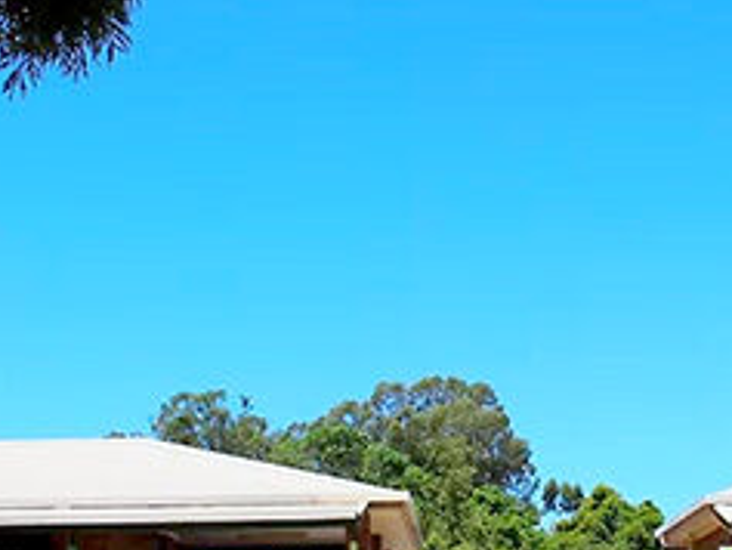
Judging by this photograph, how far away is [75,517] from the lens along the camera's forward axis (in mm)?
26733

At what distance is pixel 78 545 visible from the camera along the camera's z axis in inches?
1113

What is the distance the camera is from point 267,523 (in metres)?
26.7

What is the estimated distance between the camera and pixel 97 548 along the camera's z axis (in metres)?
28.6

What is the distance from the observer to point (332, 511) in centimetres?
2634

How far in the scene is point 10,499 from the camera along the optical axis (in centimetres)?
2748

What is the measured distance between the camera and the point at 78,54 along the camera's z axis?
411cm

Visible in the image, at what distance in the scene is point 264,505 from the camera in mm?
26663
